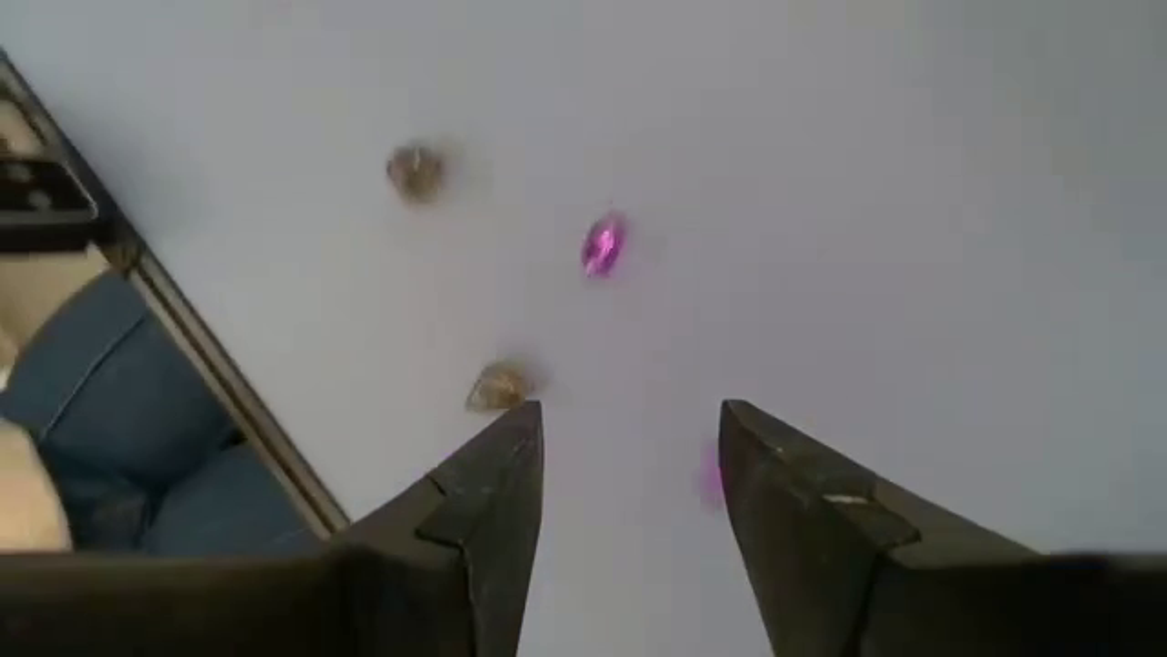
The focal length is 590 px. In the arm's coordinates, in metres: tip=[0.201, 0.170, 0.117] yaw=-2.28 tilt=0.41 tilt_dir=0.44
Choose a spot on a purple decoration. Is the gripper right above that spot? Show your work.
Purple decoration: at (609, 229)
Where the gripper would land: (729, 317)
Gap right in the picture ≈ -0.046 m
Gap up in the picture ≈ 0.033 m
Picture right, in the arm's axes = (cos(yaw), sin(yaw)) = (cos(-2.28), sin(-2.28)) = (-0.651, -0.759)
Picture up, in the arm's axes = (-sin(yaw), cos(yaw)) = (0.759, -0.651)
Move = gap right × picture right + gap up × picture up = -0.046 × (-0.651, -0.759) + 0.033 × (0.759, -0.651) = (0.055, 0.013) m
Target = tip + move = (0.201, 0.170) + (0.055, 0.013) = (0.256, 0.183) m
Distance to move = √(0.055² + 0.013²) = 0.057 m
Lined up (within 0.02 m)? 0.057 ≥ 0.02, so no
